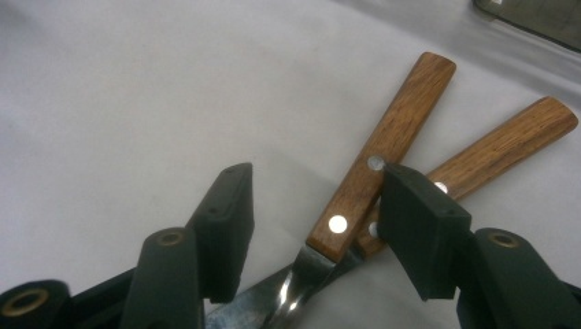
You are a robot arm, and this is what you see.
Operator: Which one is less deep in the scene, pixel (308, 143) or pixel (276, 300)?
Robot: pixel (276, 300)
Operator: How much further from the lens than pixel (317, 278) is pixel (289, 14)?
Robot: approximately 0.069 m
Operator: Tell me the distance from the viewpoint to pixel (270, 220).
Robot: approximately 0.122 m
